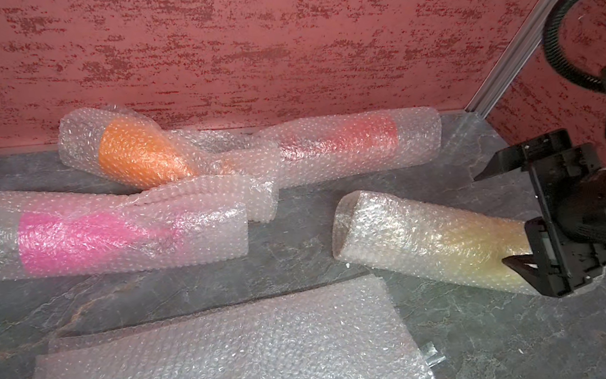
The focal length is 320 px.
**What is the distance between the camera and pixel (234,69), in cm?**
53.4 cm

**What's the straight distance from pixel (234,69) over to pixel (262,276), in cm?**
31.7 cm

**What is the depth value of pixel (262,276), in cm?**
42.0 cm

**Looking at this photo, what's the depth of pixel (145,246), in cm?**
34.0 cm

**I need to know which is nearer the camera, pixel (221,167) or pixel (271,362).**
pixel (271,362)

